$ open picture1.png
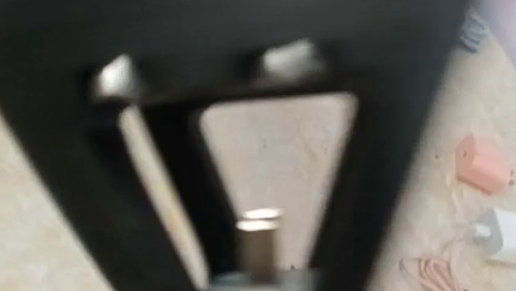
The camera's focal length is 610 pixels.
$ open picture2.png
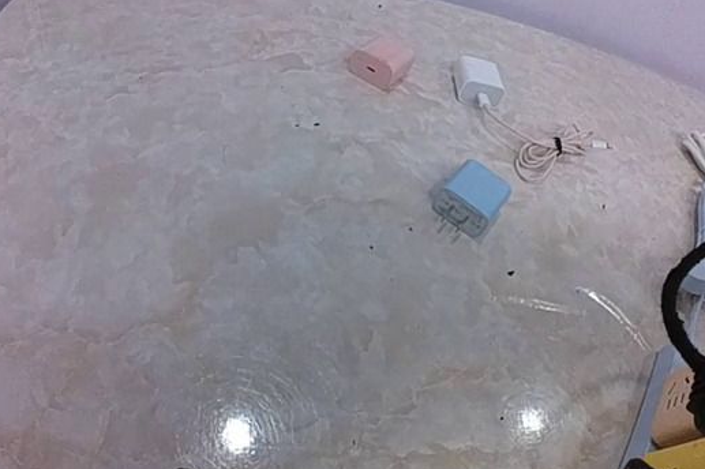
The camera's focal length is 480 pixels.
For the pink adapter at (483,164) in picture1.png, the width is 5.4 centimeters.
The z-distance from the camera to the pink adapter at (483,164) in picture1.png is 52.6 centimeters.
